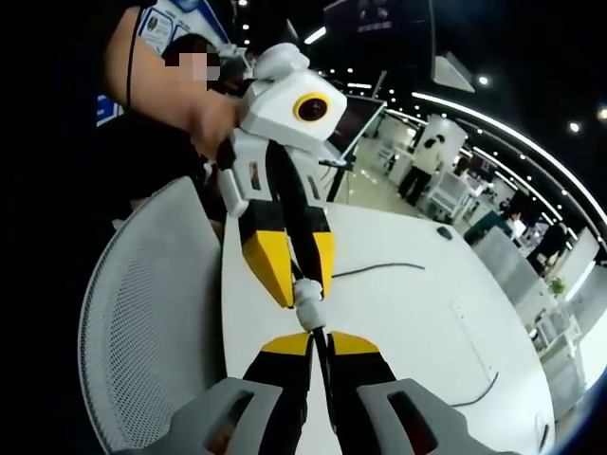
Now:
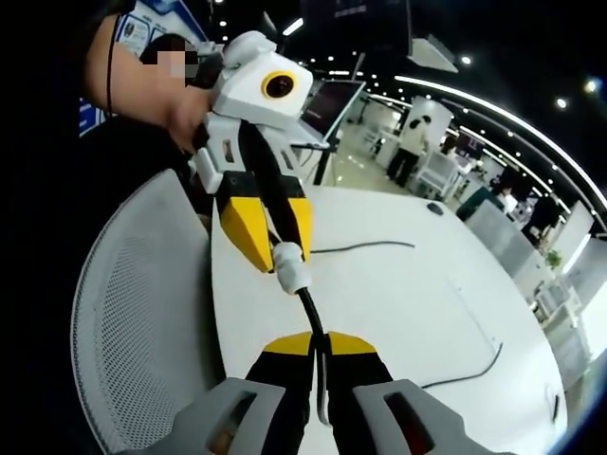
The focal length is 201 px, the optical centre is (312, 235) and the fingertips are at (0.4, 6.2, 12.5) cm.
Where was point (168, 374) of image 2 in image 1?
[172, 375]
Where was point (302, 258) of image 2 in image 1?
[321, 295]
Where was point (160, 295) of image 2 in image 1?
[170, 300]
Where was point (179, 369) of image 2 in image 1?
[183, 370]
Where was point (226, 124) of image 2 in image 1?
[253, 144]
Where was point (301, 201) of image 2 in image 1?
[325, 235]
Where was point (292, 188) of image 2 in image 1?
[317, 219]
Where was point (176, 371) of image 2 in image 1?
[181, 372]
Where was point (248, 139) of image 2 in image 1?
[276, 163]
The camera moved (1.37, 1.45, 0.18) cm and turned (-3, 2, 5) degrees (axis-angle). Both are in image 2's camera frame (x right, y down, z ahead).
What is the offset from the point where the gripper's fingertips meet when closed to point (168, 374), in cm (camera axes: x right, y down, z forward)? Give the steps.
Same point in image 1: (172, 375)
Lens distortion: too large to triangulate
Depth by eye ≈ 14.5 cm
Right of the camera ≈ -17.0 cm
Down from the camera ≈ 16.4 cm
Offset = (right, down, depth) − fingertips = (-17.0, 16.4, 14.5) − (0.4, 6.2, 12.5) = (-17.4, 10.2, 2.0) cm
Between the fingers? no
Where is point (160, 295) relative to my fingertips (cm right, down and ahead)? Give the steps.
Same point in image 1: (170, 300)
Lens distortion: too large to triangulate
Depth by eye ≈ 19.9 cm
Right of the camera ≈ -19.9 cm
Down from the camera ≈ 7.8 cm
Offset = (right, down, depth) − fingertips = (-19.9, 7.8, 19.9) − (0.4, 6.2, 12.5) = (-20.3, 1.6, 7.4) cm
Between the fingers? no
